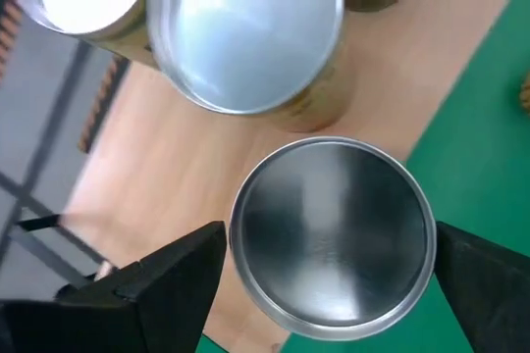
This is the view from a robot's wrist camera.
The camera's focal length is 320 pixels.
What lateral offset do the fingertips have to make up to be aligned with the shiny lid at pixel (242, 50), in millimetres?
29mm to the left
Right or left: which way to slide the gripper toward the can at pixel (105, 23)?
left
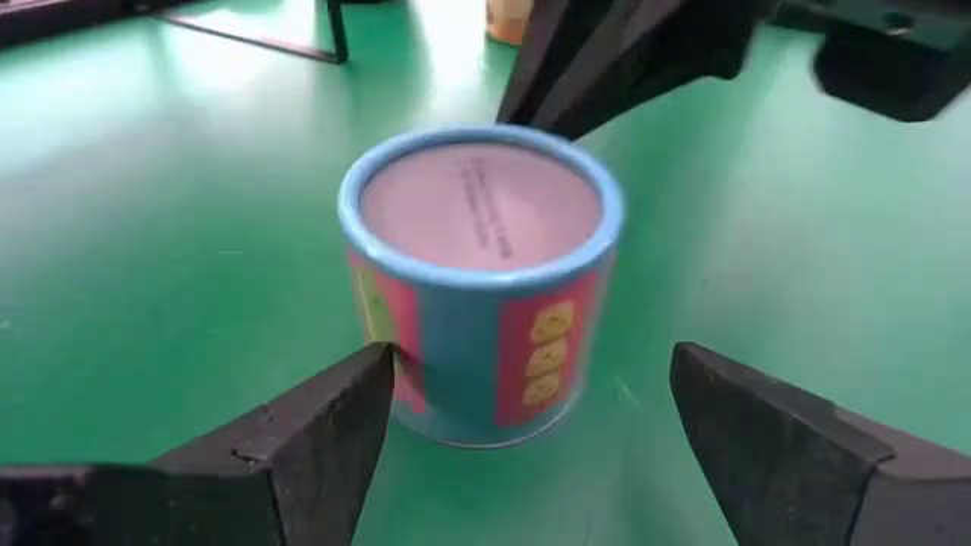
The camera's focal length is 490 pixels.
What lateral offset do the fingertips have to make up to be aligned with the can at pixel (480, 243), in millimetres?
12mm to the left
